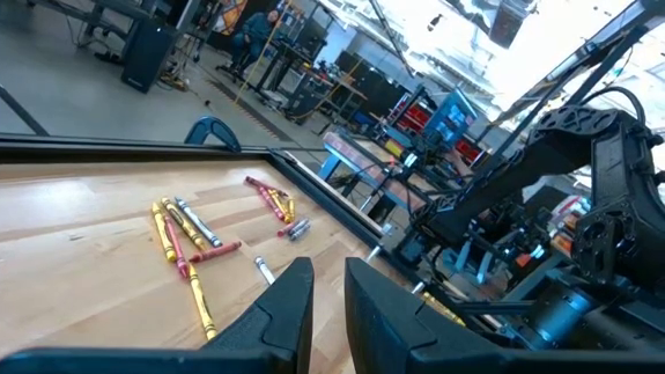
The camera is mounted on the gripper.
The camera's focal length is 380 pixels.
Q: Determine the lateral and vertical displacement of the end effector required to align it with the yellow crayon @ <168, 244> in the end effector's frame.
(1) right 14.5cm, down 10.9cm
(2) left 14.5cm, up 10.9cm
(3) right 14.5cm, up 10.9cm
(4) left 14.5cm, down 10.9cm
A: 4
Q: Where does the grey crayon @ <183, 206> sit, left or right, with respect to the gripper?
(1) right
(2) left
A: 2
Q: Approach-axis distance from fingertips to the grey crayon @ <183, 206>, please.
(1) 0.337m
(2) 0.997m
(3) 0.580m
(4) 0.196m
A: 1
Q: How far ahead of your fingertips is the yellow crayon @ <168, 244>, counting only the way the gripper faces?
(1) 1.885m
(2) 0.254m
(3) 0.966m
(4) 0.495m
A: 2
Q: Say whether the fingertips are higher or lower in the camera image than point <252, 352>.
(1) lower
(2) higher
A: 2
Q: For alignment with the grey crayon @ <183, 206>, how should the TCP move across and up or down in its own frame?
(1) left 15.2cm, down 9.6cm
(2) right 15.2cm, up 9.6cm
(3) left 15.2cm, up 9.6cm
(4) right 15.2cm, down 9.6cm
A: 1
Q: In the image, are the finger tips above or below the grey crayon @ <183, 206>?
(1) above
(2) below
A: 2
